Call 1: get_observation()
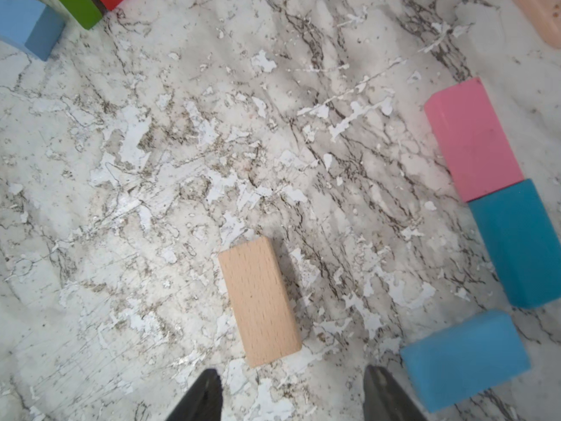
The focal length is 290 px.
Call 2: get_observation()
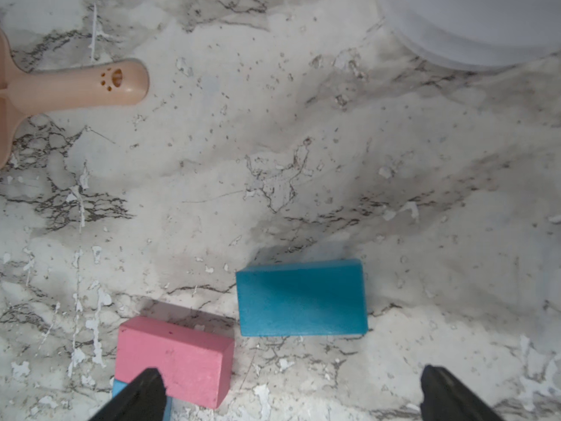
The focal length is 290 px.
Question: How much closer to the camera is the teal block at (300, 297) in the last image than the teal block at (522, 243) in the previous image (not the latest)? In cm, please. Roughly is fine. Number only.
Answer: 2

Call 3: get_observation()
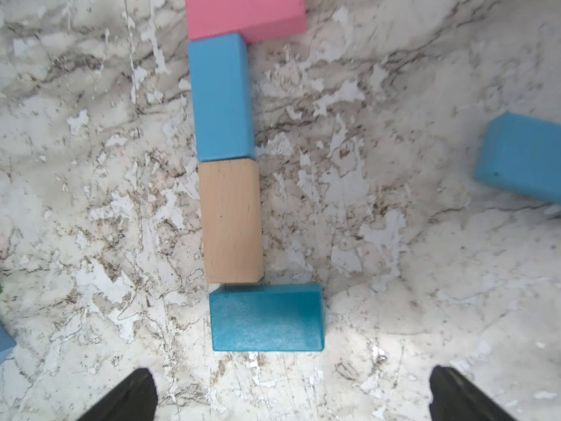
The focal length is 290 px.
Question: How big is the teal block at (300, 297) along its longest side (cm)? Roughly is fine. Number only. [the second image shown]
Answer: 6

